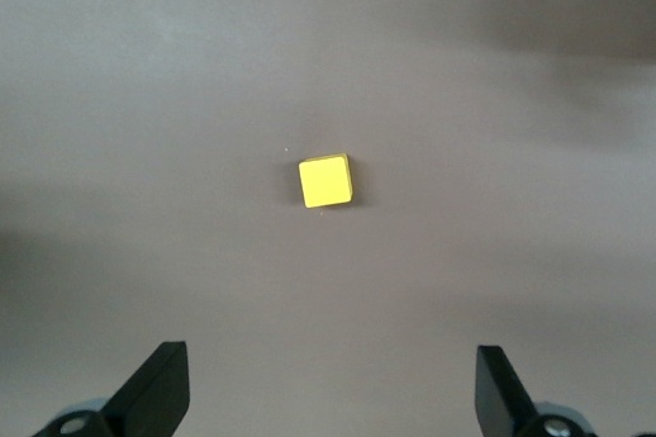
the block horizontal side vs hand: left
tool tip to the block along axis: 36 centimetres
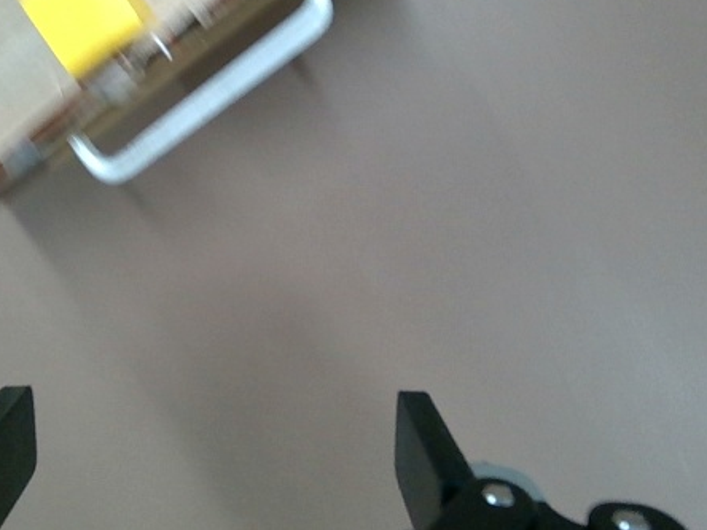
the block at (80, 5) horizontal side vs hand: left
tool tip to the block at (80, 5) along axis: 17 centimetres
